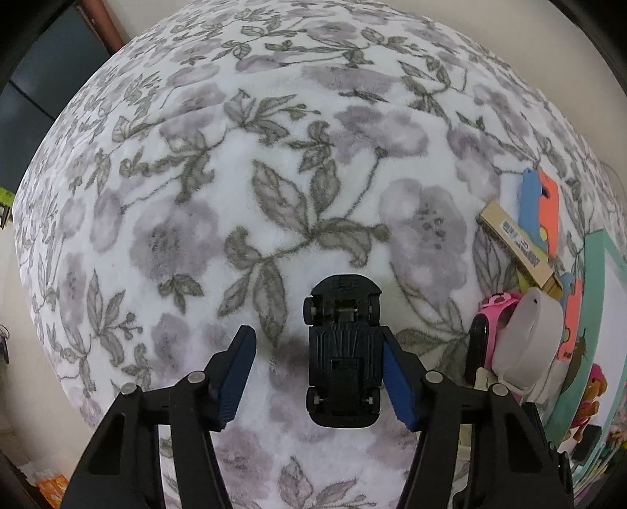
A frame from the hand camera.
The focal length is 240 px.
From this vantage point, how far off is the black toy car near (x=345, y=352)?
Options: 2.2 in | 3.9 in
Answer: 3.9 in
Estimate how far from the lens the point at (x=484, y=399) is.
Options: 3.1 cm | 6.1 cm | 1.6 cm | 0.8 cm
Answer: 6.1 cm
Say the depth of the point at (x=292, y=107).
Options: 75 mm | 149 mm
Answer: 149 mm
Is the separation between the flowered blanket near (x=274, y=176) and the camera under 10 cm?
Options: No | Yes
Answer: No
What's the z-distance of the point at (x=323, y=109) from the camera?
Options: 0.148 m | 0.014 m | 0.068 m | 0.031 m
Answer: 0.148 m
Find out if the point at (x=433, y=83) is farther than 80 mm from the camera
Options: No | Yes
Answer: Yes
